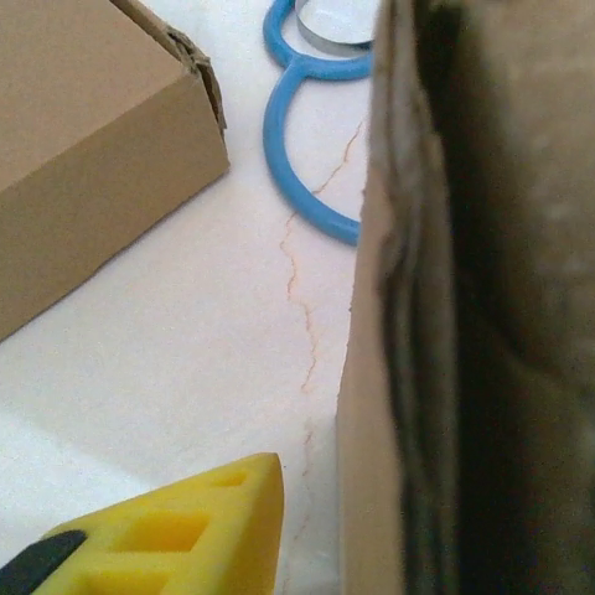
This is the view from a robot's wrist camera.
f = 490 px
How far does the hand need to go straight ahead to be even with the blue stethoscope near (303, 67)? about 6.9 inches
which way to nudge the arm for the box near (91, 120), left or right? left
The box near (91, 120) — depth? about 5.7 inches
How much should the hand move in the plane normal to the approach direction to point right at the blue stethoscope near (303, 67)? left: 1.0 inches and up: 2.8 inches
